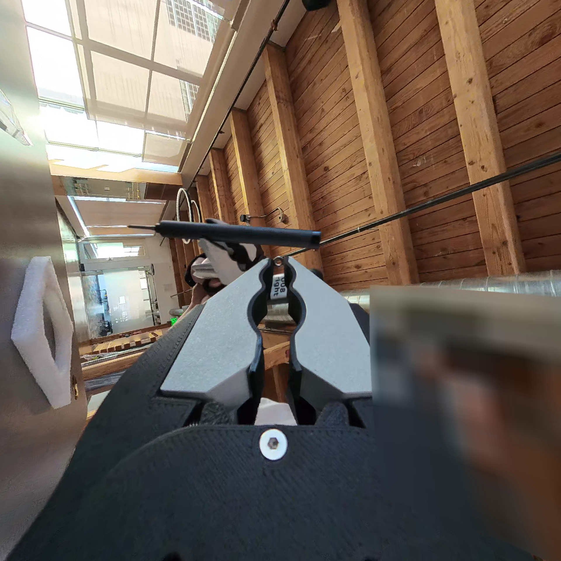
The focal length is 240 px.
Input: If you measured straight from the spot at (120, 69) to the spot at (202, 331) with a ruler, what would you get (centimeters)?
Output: About 518.1cm.
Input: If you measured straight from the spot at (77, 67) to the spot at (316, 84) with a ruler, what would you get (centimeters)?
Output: About 340.7cm.
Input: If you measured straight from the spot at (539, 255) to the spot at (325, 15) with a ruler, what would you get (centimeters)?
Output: About 327.7cm.
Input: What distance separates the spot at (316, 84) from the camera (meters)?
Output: It's 2.914m away.
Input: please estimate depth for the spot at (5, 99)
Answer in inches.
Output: About 7.3in from the camera.
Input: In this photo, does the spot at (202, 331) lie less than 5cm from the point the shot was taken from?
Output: No
